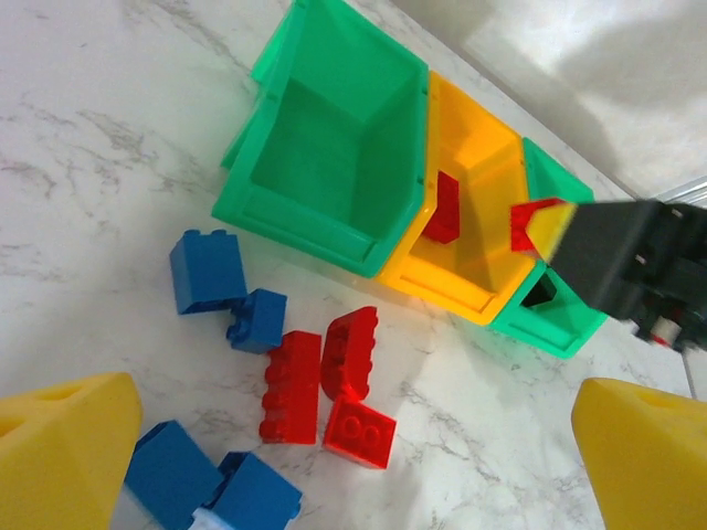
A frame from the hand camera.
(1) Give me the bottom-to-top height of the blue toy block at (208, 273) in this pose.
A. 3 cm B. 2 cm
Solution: A.
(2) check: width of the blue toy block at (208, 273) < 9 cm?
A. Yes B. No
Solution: A.
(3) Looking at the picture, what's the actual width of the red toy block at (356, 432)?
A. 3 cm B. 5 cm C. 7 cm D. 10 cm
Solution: A.
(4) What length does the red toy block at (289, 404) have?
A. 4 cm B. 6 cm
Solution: B.
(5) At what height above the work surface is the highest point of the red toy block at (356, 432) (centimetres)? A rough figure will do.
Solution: 2 cm
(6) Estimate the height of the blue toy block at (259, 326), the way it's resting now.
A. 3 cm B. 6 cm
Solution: A.
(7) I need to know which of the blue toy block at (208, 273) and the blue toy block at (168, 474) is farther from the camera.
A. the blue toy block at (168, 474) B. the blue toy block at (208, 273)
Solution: B.
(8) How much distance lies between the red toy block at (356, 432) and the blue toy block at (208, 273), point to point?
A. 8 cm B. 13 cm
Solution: B.
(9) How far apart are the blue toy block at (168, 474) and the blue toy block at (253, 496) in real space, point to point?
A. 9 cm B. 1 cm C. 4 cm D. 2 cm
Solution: C.
